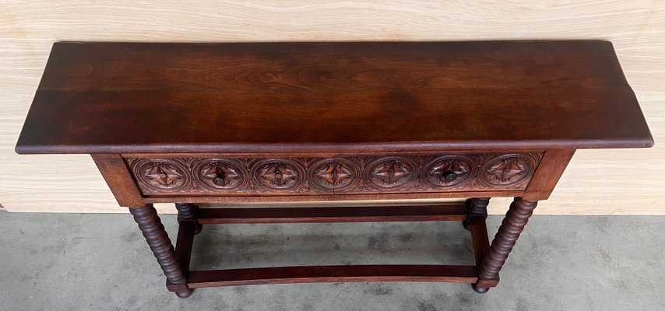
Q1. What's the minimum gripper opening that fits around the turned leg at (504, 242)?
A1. It's about 0.06 metres across.

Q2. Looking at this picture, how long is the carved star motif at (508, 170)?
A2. I'd guess 0.09 metres.

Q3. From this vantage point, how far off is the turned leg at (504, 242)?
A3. Somewhere near 2.10 metres.

